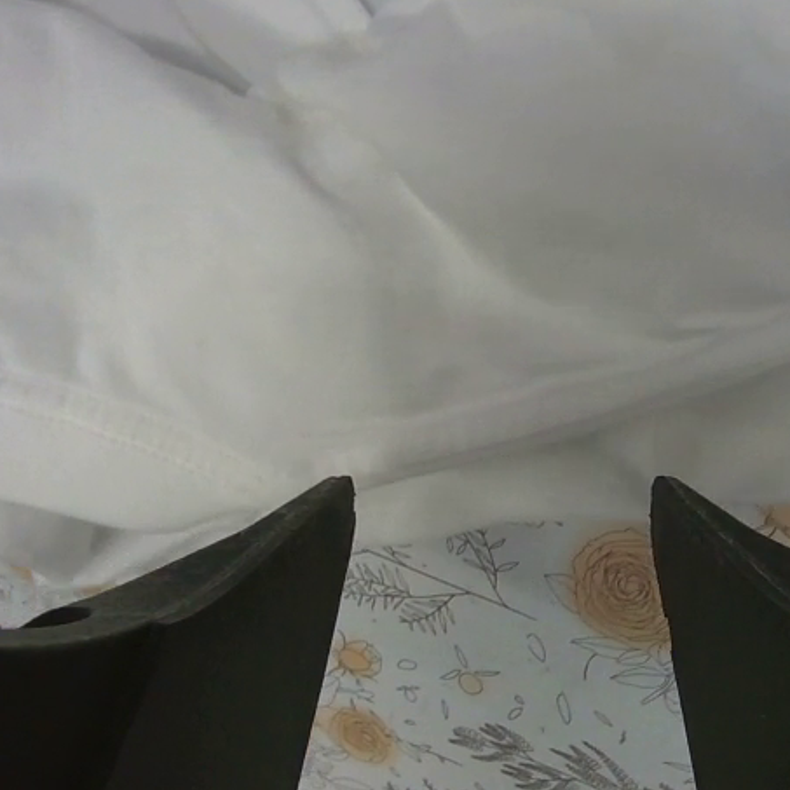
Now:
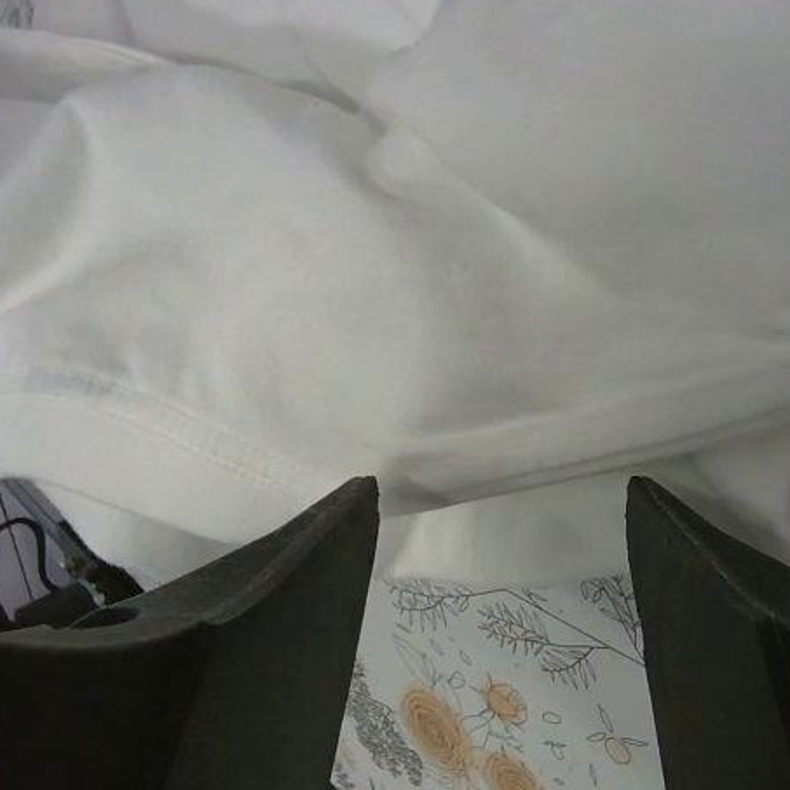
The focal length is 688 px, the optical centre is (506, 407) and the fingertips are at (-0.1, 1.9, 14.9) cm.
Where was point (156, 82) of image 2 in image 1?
[3, 17]
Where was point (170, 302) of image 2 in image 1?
[40, 272]
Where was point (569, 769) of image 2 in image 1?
[421, 709]
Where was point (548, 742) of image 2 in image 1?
[401, 687]
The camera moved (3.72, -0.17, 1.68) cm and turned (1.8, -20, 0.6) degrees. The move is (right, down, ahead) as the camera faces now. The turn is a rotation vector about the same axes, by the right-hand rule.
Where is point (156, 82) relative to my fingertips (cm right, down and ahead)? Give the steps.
In image 1: (3, 17)
Lens distortion: small
Corrected for the turn = (3, 17) rotated by (-1.8, 20, -0.6) degrees = (308, 107)
Shift in x = 308 - 156 = 152 px
Pixels from centre = 308 - 506 = -198 px
Depth = (focal length × move right - pixels from centre × move ahead) / shift = (688 × 3.72 - (-198) × 1.68) / 152 = (2559.36 - (-332.64)) / 152 = 2892 / 152 = 19.0 cm
Right of the camera ≈ -9.8 cm
Down from the camera ≈ -9.1 cm
From the fingertips = (right, down, depth) - fingertips = (-9.8, -9.1, 19.0) - (-0.1, 1.9, 14.9) = (-9.7, -11.0, 4.1) cm
If I closed now, would that point be between the fingertips? no
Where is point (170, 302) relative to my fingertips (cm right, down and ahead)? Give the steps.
In image 1: (40, 272)
Lens distortion: small
Corrected for the turn = (40, 272) rotated by (-1.8, 20, -0.6) degrees = (333, 316)
Shift in x = 333 - 170 = 163 px
Pixels from centre = 333 - 506 = -173 px
Depth = (focal length × move right - pixels from centre × move ahead) / shift = (688 × 3.72 - (-173) × 1.68) / 163 = (2559.36 - (-290.64)) / 163 = 2850 / 163 = 17.5 cm
Right of the camera = (x - centre x) × depth / focal length = (170 - 506) × 17.5 / 688 = -8.5 cm
Down from the camera = (y - centre y) × depth / focal length = (302 - 407) × 17.5 / 688 = -2.7 cm
From the fingertips = (right, down, depth) - fingertips = (-8.5, -2.7, 17.5) - (-0.1, 1.9, 14.9) = (-8.4, -4.6, 2.6) cm
If I closed now, would that point be between the fingertips? no
